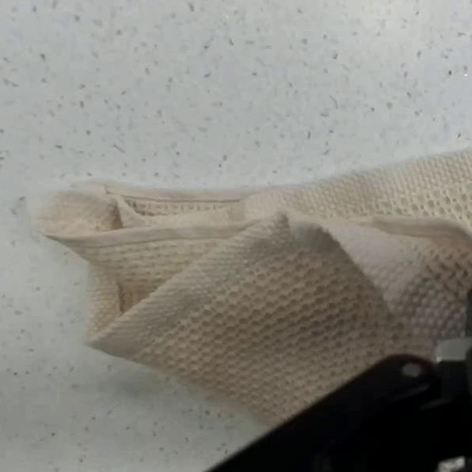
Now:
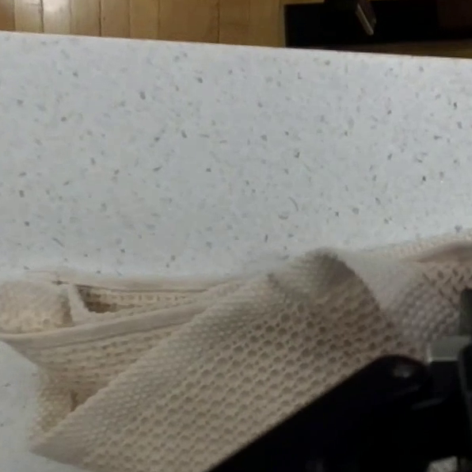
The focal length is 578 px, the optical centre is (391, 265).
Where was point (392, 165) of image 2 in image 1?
[421, 61]
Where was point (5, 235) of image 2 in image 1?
[67, 144]
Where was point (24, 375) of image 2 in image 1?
[85, 273]
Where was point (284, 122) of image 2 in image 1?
[322, 26]
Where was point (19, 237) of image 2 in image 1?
[81, 146]
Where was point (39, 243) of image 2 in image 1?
[100, 150]
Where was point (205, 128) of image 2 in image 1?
[250, 35]
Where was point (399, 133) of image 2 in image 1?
[427, 32]
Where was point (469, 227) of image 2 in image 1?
out of view
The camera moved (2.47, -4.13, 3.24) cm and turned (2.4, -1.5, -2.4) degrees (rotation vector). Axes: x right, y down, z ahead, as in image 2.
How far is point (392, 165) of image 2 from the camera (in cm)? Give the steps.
Match in image 1: (421, 61)
Lens distortion: small
Without the rotation = (421, 61) rotated by (-2.4, 1.5, 2.4) degrees = (444, 89)
Parallax in y = 89 − 165 = -76 px
Pixels from centre = 89 − 265 = -176 px
Depth = (focal length × move down − pixels from centre × move ahead) ÷ parallax = (578 × (-4.13) − (-176) × 3.24) ÷ (-76) = (-2387.14 − (-570.24)) ÷ (-76) = -1816.9 ÷ (-76) = 23.9 cm
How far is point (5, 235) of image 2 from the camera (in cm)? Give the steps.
Match in image 1: (67, 144)
Lens distortion: small
Without the rotation = (67, 144) rotated by (-2.4, 1.5, 2.4) degrees = (94, 158)
Parallax in x = 94 − 5 = 89 px
Pixels from centre = 94 − 391 = -297 px
Depth = (focal length × move right − pixels from centre × move ahead) ÷ parallax = (578 × 2.47 − (-297) × 3.24) ÷ 89 = (1427.66 − (-962.28)) ÷ 89 = 2389.94 ÷ 89 = 26.9 cm
